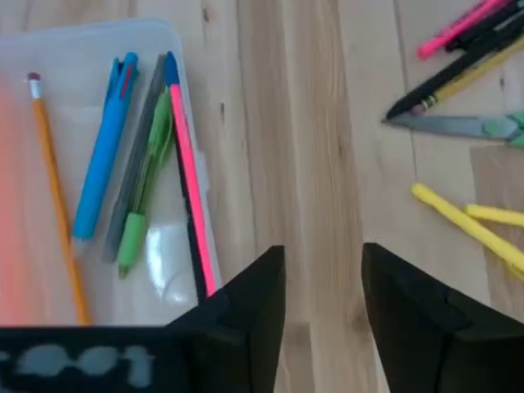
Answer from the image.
Prompt: For a person standing where the camera is and facing the same way, which hand, right or left, is nearer to the orange pencil at (33, 76)?
a. right b. left
Response: b

Prompt: If a scanner bar swept this photo starting at its right side, which would it pass over later, the pink pen at (452, 34) or the blue pen at (124, 70)?
a. the pink pen b. the blue pen
Response: b

Prompt: Scanning the photo from its right edge to its left, does the centre come after or before the orange pencil at (33, 76)?
a. after b. before
Response: b

Prompt: Would 'it's to the left of the thin pink pencil at (170, 64)' be a correct hint for locating the pink pen at (452, 34) in this photo?
a. no b. yes
Response: a

